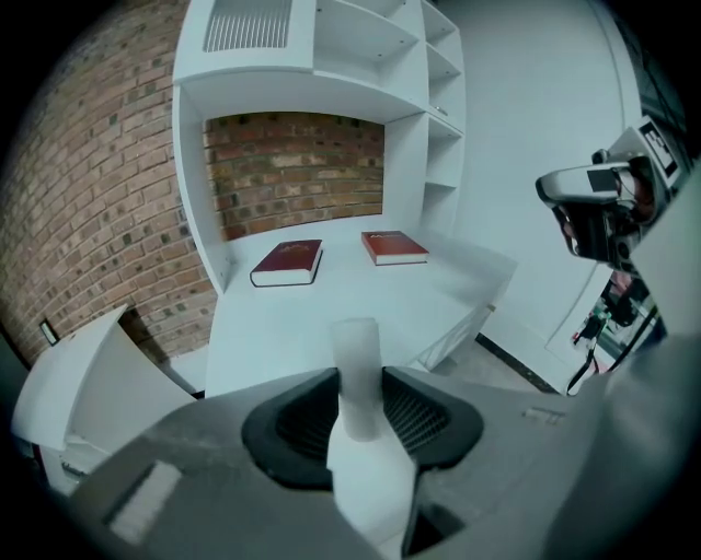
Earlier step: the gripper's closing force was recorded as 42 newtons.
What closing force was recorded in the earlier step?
42 newtons
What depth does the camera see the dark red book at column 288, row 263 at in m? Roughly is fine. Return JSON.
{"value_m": 0.40}
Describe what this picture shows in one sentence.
A wide-angle view from a gripper holding something white, facing a white desk with shelves and two red hardcover books on it, next to a brick wall.
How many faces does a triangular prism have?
Five faces
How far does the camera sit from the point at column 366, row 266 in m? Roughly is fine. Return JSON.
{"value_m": 0.47}
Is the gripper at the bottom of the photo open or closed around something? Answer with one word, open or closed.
Closed
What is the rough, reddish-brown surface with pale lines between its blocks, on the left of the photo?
A brick wall
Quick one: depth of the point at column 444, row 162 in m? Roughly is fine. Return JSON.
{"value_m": 0.63}
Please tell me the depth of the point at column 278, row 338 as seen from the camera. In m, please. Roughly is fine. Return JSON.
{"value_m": 0.26}
